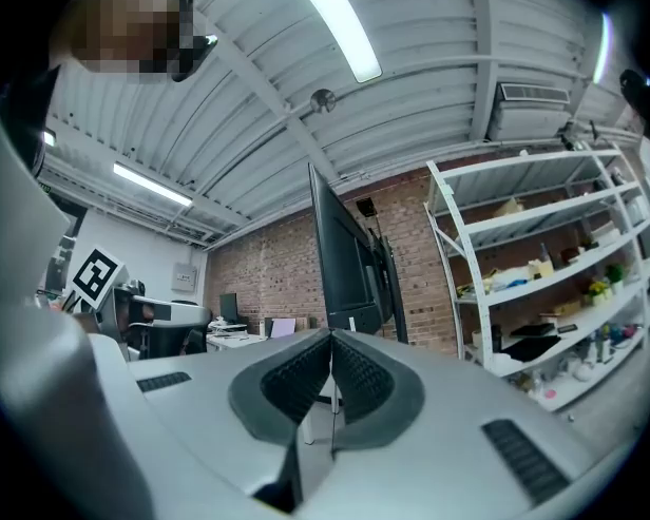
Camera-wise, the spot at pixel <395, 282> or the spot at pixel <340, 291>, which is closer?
spot at pixel <340, 291>
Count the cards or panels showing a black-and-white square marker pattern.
There is one panel with a black-and-white marker pattern.
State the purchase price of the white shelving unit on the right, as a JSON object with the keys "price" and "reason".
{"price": null, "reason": "The photo doesn't show what the shelving unit cost, so I can't tell."}
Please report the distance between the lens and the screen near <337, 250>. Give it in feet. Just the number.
1.8
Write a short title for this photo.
Gripper's view of a brick-walled workspace
